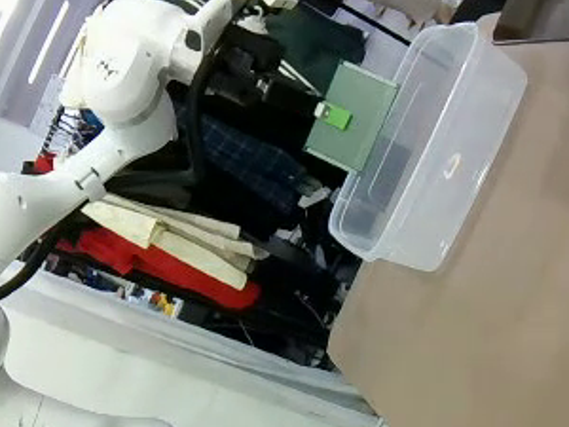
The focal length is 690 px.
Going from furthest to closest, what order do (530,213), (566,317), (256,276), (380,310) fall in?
(256,276), (380,310), (530,213), (566,317)

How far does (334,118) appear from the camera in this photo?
0.825m

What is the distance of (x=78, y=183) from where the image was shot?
0.870 m

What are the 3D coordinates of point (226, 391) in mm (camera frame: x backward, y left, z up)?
(-1987, 174, -529)

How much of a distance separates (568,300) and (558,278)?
3.4 centimetres

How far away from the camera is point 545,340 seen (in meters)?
0.622

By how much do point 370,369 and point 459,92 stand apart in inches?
15.34

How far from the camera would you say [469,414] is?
2.223 ft

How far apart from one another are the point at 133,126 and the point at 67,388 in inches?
50.83

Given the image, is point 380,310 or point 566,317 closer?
point 566,317

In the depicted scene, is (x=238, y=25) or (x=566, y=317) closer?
(x=566, y=317)

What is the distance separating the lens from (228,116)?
195.0 centimetres

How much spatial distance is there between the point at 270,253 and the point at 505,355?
1.557 m

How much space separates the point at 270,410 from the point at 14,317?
818 millimetres

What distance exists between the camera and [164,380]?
194.4cm

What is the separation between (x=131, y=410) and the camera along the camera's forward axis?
6.323 ft

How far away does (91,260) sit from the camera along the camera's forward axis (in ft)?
6.924

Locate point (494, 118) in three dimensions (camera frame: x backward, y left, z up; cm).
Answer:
(-82.3, -25.9, 12.3)

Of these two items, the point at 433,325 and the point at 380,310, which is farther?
the point at 380,310

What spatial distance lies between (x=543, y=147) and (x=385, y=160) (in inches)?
10.00

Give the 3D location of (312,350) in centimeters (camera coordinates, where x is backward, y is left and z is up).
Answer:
(-265.1, -10.9, -53.5)

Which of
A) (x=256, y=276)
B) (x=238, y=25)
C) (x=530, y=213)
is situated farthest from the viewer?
(x=256, y=276)

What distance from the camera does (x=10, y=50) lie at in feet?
19.037
